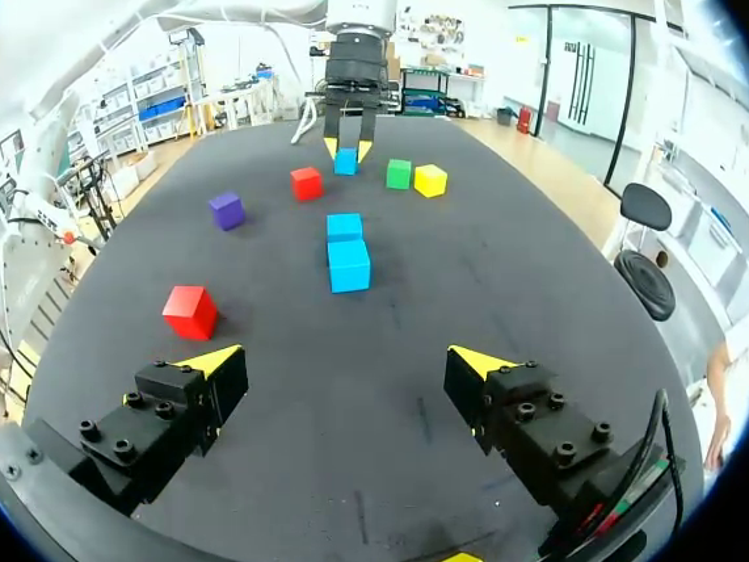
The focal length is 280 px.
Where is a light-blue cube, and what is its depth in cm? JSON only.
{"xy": [349, 259], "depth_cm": 21.3}
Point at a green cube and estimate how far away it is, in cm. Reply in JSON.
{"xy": [398, 176], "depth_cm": 35.0}
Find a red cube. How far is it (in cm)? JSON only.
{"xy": [188, 311], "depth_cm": 16.8}
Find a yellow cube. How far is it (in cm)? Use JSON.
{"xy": [430, 180], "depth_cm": 32.9}
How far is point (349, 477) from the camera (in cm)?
11.6
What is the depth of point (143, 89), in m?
2.795
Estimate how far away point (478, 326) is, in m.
0.195
